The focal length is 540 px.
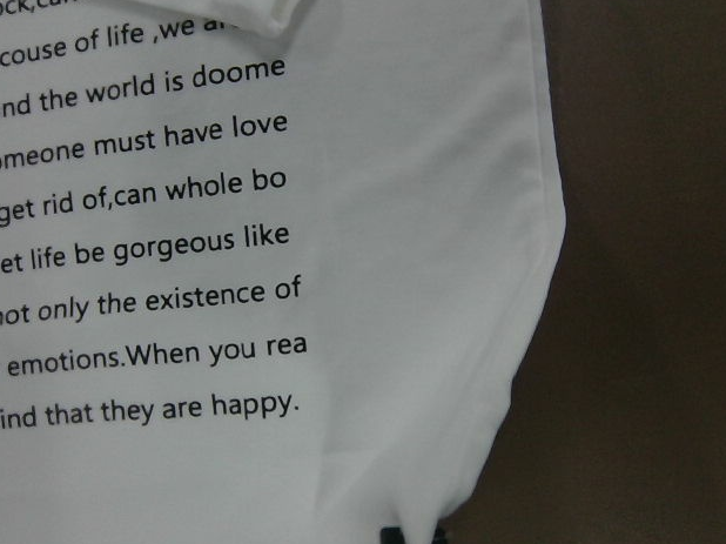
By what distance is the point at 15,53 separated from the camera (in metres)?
0.223

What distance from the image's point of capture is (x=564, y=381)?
0.199 m

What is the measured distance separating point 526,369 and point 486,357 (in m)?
0.023

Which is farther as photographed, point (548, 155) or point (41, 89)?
point (41, 89)

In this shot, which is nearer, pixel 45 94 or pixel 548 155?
pixel 548 155

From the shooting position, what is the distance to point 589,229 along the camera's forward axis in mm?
199

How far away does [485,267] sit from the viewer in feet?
0.657

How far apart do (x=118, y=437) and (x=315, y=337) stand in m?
0.090

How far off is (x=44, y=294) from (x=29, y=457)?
67 mm

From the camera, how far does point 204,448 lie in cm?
21.2

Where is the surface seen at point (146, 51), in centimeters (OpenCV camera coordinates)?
(-8.6, -8.8, 21.6)

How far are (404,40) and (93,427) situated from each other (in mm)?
195

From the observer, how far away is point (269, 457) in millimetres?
208

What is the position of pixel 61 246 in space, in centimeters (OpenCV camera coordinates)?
(-12.2, -1.0, 22.0)

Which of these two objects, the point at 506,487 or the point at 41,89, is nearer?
the point at 506,487

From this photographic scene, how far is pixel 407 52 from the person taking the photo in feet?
0.674

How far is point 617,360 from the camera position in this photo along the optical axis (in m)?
0.196

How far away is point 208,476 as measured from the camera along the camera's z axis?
21.2 cm

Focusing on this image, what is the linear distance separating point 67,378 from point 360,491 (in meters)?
0.126

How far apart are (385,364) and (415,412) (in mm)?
21

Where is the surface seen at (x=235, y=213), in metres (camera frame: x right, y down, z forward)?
(-0.050, -0.023, 0.212)
